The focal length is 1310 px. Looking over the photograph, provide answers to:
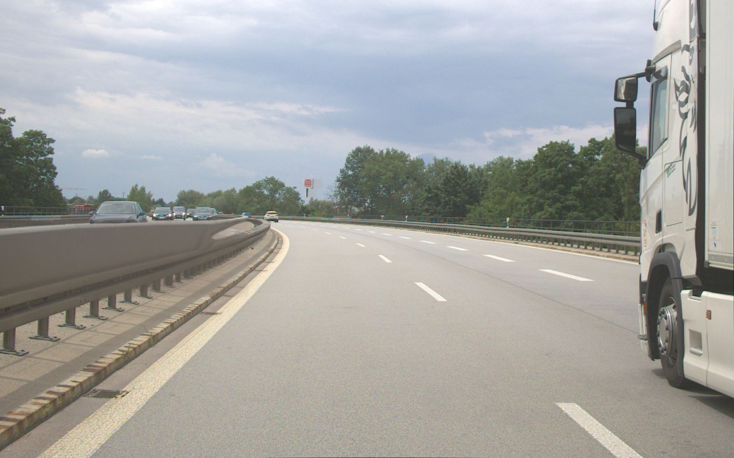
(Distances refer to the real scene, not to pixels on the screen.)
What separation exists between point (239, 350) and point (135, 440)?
5.59 metres

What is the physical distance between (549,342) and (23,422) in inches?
308

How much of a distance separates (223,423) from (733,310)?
12.5 feet

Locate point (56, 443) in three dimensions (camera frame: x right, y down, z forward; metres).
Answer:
(-2.00, 1.42, 8.52)

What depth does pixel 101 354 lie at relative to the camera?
1251cm

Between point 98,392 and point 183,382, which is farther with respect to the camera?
point 183,382

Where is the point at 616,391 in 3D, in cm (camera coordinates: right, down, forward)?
(215, 142, 1120)

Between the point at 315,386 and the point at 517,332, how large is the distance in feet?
18.4

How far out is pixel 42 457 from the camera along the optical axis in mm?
8097

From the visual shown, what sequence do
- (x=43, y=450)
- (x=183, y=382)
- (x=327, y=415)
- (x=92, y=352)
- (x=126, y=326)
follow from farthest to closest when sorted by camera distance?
(x=126, y=326) > (x=92, y=352) > (x=183, y=382) > (x=327, y=415) > (x=43, y=450)

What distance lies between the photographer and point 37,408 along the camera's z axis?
30.3ft

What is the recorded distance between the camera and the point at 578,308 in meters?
20.5

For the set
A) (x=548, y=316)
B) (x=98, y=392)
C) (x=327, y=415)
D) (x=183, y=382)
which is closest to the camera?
(x=327, y=415)

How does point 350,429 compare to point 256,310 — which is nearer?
point 350,429

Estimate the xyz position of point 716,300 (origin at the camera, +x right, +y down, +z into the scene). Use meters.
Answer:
(2.76, 0.60, 10.27)

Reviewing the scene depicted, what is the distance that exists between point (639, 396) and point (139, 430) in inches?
165

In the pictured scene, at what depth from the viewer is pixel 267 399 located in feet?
34.9

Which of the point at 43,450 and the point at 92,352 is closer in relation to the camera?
the point at 43,450

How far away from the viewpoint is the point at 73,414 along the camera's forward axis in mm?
9745

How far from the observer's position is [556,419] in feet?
31.7

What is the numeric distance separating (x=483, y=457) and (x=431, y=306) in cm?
1274

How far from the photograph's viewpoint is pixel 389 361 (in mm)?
13376

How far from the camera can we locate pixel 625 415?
9.86 metres
